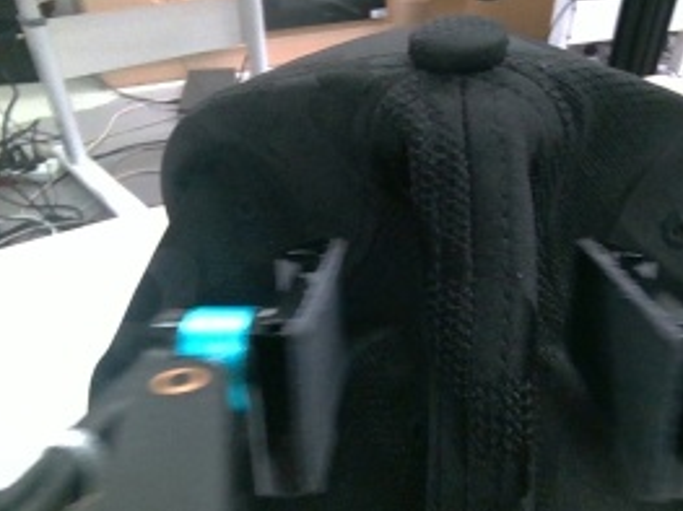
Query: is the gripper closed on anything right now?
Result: no, its jaws are open
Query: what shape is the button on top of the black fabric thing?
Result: round and slightly flattened
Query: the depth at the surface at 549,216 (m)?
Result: approximately 0.087 m
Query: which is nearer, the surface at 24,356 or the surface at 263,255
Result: the surface at 263,255
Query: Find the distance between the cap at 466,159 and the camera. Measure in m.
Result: approximately 0.080 m
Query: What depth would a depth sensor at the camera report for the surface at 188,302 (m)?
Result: approximately 0.130 m
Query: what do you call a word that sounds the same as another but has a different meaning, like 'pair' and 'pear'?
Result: it's called a homophone.
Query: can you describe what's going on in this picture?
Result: an open gripper is up close to a black fabric cap with a stitched seam, which is on a white surface. behind it there's a messy floor with tangled cables, a light metal table frame and some brown cardboard.
